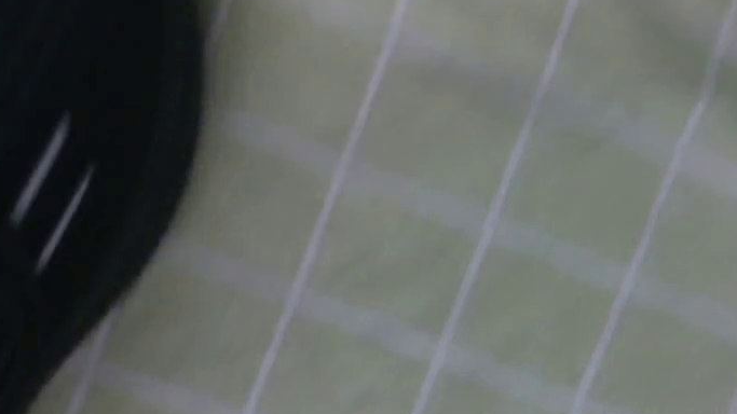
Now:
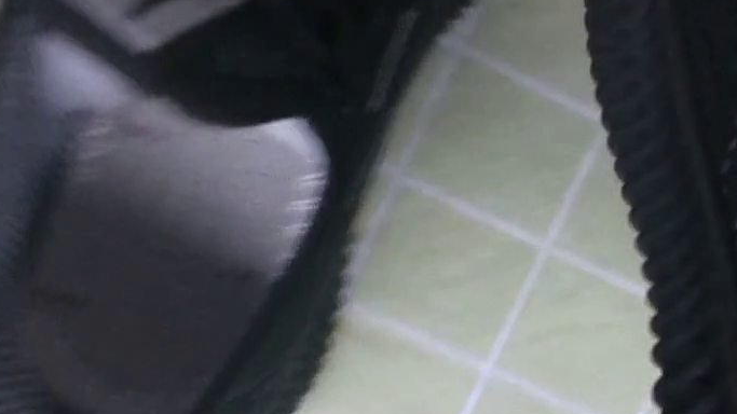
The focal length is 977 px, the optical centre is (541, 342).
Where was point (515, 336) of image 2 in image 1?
out of view
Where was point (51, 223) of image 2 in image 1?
out of view
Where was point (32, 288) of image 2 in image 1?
out of view
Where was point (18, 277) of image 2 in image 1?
out of view
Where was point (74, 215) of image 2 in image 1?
out of view
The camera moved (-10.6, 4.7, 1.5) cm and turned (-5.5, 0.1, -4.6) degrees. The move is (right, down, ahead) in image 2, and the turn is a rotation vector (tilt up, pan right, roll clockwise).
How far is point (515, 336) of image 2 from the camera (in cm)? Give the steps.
In image 1: out of view, so can't triangulate
Depth ≈ 29.2 cm
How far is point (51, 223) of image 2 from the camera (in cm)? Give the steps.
In image 1: out of view, so can't triangulate
Depth ≈ 23.7 cm
